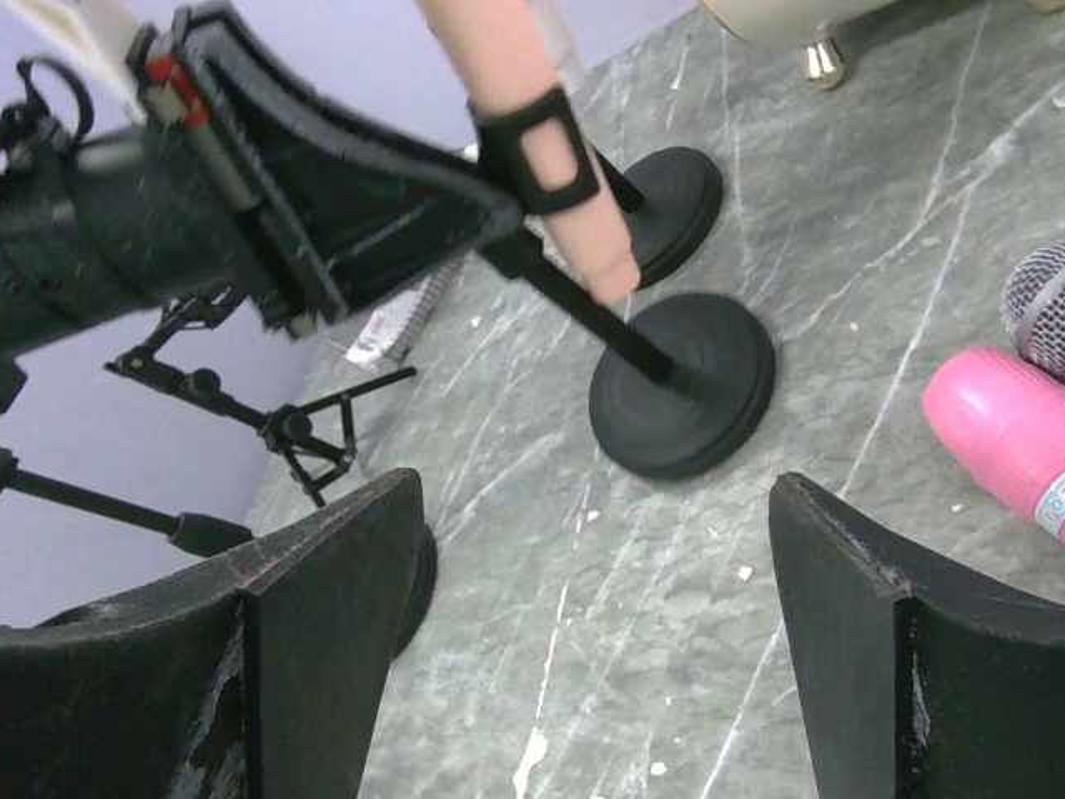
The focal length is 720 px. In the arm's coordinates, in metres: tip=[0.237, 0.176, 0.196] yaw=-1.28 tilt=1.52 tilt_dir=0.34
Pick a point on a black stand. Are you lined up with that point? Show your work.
Black stand: at (686, 387)
Going straight down, the gripper lands at: (944, 675)
Offset right in the image ≈ -0.091 m
Offset up in the image ≈ 0.162 m
Image right, in the arm's axes = (cos(yaw), sin(yaw)) = (cos(-1.28), sin(-1.28)) = (0.287, -0.958)
Image up, in the arm's axes = (-sin(yaw), cos(yaw)) = (0.958, 0.287)
Move = offset right · image right + offset up · image up = -0.091 · (0.287, -0.958) + 0.162 · (0.958, 0.287) = (0.129, 0.134) m
New position = tip + move = (0.237, 0.176) + (0.129, 0.134) = (0.366, 0.310) m
Length of the move = √(0.129² + 0.134²) = 0.186 m
Lined up (within 0.02 m)? 0.186 ≥ 0.02, so no
